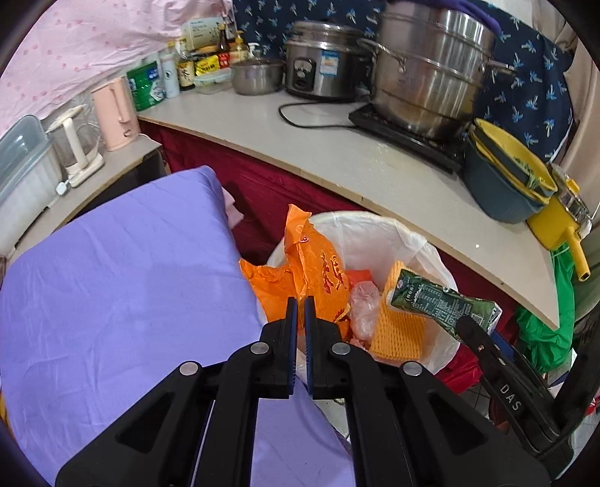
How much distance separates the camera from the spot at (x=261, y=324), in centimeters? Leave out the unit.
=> 25.5
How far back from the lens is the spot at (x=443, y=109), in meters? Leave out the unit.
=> 0.344
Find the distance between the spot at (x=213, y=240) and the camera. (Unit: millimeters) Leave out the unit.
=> 321
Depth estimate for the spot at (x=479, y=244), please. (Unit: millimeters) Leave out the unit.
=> 305
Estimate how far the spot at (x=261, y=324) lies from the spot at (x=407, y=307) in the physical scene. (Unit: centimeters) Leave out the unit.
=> 16.4
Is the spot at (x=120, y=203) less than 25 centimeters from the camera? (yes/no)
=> No
